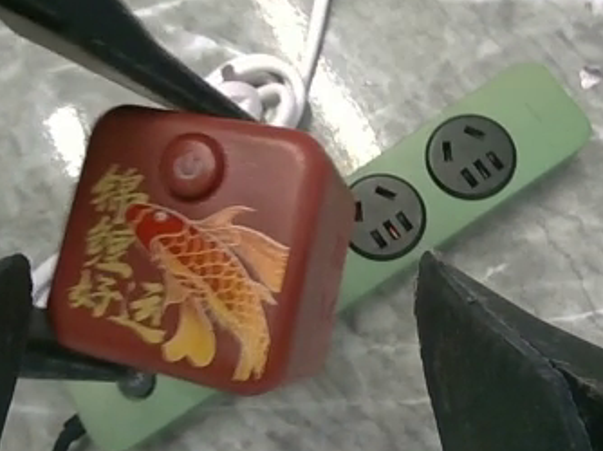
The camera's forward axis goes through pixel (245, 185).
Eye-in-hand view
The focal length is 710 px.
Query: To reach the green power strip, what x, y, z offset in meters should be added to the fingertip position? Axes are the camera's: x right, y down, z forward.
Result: (0.122, -0.054, 0.149)
